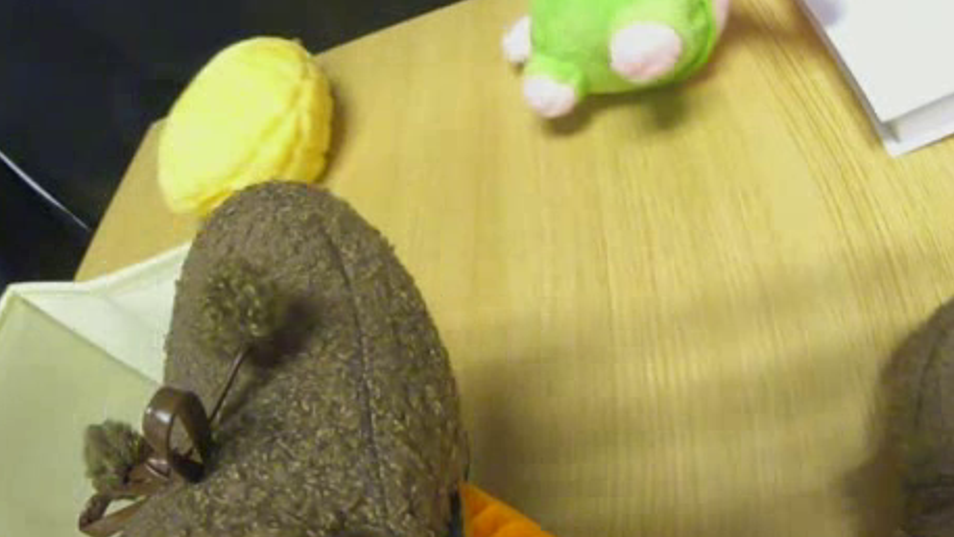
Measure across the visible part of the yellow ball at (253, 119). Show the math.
Real span ≈ 15.3 cm
Edges: (153, 151), (333, 95)
Apparent span = sqrt((333 - 153)^2 + (151 - 95)^2) = 189 px
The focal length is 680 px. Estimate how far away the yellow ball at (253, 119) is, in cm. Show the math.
Depth = focal length * real span / apparent span = 680 * 15.3 / 189 = 55.0 cm
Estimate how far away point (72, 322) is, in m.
0.341
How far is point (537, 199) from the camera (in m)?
0.430
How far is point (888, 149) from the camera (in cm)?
31.8
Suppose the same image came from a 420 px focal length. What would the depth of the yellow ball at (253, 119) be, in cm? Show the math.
Depth = focal length * real span / apparent span = 420 * 15.3 / 189 = 34.0 cm
